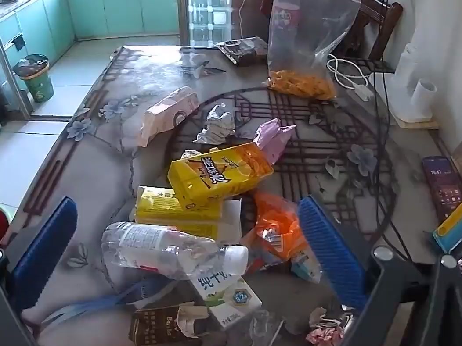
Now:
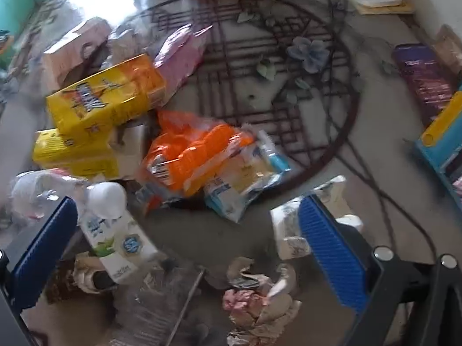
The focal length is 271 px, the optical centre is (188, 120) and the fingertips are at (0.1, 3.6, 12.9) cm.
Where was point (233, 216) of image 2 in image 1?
[315, 278]
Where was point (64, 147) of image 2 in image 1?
[178, 208]
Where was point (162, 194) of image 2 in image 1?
[266, 258]
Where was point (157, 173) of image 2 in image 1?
[273, 242]
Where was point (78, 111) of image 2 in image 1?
[205, 181]
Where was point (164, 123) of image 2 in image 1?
[261, 202]
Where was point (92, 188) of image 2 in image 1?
[231, 251]
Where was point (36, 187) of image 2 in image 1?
[160, 241]
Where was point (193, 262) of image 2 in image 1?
[275, 312]
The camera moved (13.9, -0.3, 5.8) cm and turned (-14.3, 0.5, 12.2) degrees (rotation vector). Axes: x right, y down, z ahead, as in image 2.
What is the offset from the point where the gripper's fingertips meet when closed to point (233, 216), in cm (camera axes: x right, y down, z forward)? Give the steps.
Match in image 1: (315, 278)
Lens distortion: too large to triangulate
Depth by eye ≈ 24.4 cm
Right of the camera ≈ 4.3 cm
Down from the camera ≈ 9.2 cm
Offset = (right, down, depth) - fingertips = (4.3, 9.2, 24.4) - (0.1, 3.6, 12.9) = (4.2, 5.6, 11.5) cm
If I closed now, would that point be between the fingertips? no
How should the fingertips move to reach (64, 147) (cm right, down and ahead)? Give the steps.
Match in image 1: (178, 208)
Lens distortion: too large to triangulate
Depth by eye ≈ 28.7 cm
Right of the camera ≈ -14.2 cm
Down from the camera ≈ 3.0 cm
Offset = (right, down, depth) - fingertips = (-14.2, 3.0, 28.7) - (0.1, 3.6, 12.9) = (-14.3, -0.6, 15.8) cm
If I closed now, would that point be between the fingertips? no
